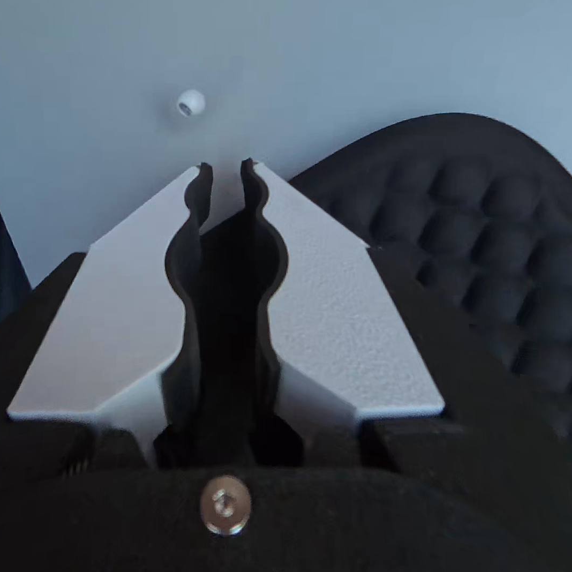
The image puts the small white round stud at <190, 103> at a depth of 149 mm.
Between pixel <27, 211> and the small white round stud at <190, 103>, the distance is 78 mm.
The estimated depth of pixel <417, 435> from the camera is 69 mm.
